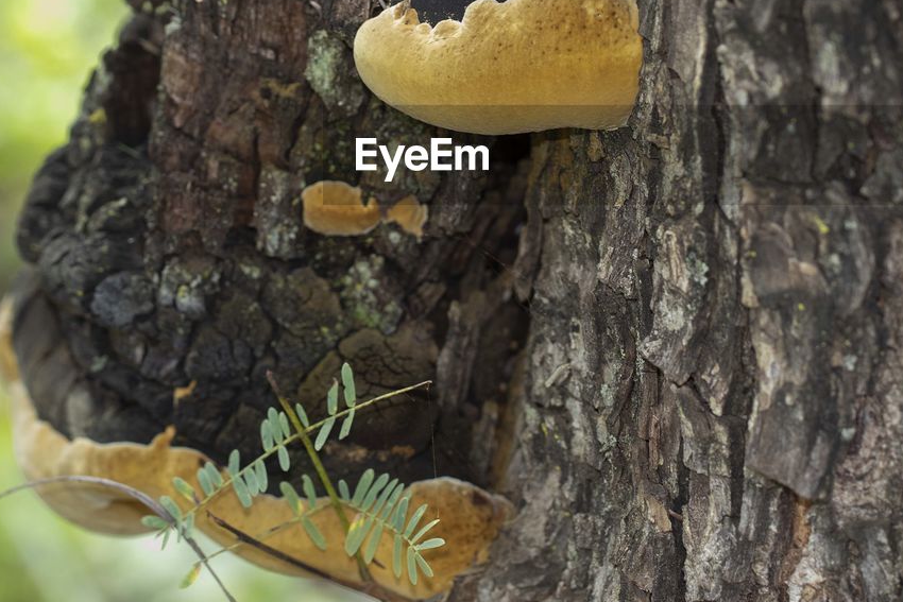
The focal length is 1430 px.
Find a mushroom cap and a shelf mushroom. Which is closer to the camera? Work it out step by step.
Mushroom cap: pixel (258, 518), depth ≈ 39.3 cm
Shelf mushroom: pixel (516, 34), depth ≈ 32.5 cm
Compare the depths: 32.5 < 39.3
Answer: shelf mushroom
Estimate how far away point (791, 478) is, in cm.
32.1
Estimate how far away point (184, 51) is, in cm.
39.8
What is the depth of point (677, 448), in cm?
34.3
